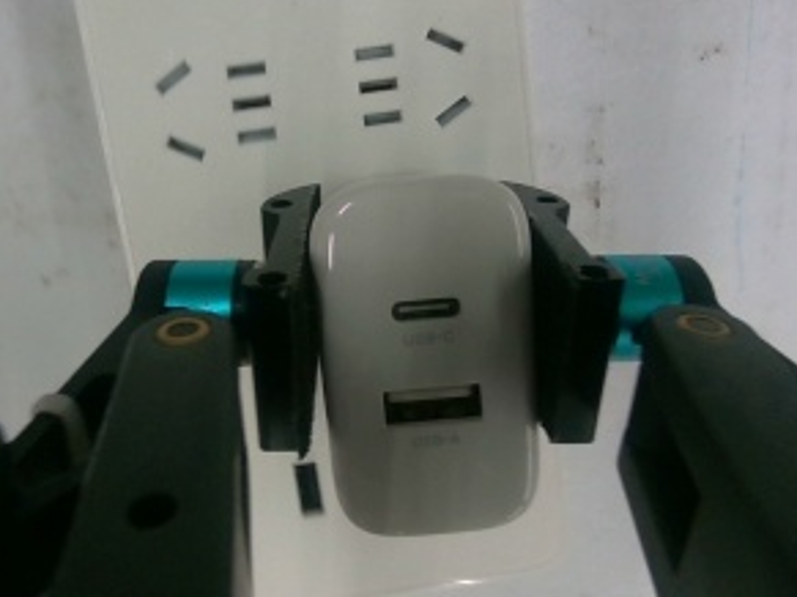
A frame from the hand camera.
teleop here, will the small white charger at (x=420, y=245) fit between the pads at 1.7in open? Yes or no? Yes.
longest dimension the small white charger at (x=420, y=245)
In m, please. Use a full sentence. In the real world, the longest dimension of the small white charger at (x=420, y=245) is about 0.058m.
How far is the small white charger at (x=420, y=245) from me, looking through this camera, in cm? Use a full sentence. The distance between the lens and the small white charger at (x=420, y=245) is 9.1cm.
